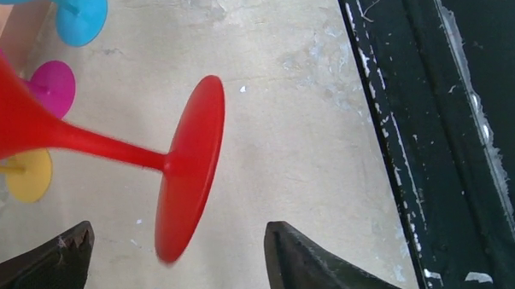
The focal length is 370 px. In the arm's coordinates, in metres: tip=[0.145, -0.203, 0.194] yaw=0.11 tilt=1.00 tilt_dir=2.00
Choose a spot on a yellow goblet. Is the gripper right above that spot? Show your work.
Yellow goblet: pixel (27, 169)
Where the gripper would land: (186, 230)
Gap right in the image ≈ -0.305 m
Gap up in the image ≈ 0.048 m
Image right, in the arm's axes = (cos(yaw), sin(yaw)) = (cos(0.11), sin(0.11)) = (0.994, 0.110)
Image up, in the arm's axes = (-sin(yaw), cos(yaw)) = (-0.110, 0.994)
Move = gap right · image right + gap up · image up = -0.305 · (0.994, 0.110) + 0.048 · (-0.110, 0.994) = (-0.308, 0.014) m
Goal = tip + move = (0.145, -0.203) + (-0.308, 0.014) = (-0.163, -0.189) m
Length of the move = √((-0.308)² + 0.014²) = 0.308 m
Lined up (within 0.02 m)? 0.308 ≥ 0.02, so no
